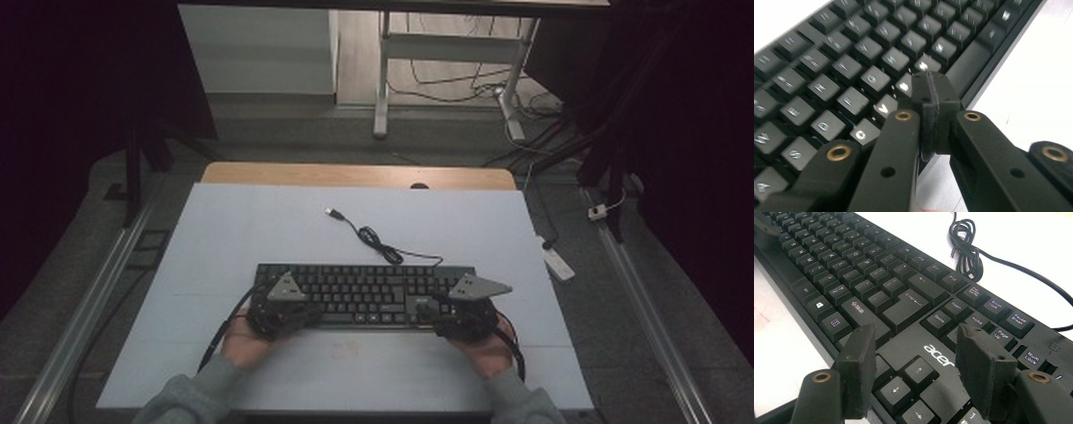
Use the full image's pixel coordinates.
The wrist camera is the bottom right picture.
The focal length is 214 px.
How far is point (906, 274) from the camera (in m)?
0.183
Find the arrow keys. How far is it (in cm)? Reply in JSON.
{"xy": [906, 390], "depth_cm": 12.3}
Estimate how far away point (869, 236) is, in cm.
22.9
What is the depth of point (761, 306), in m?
0.194
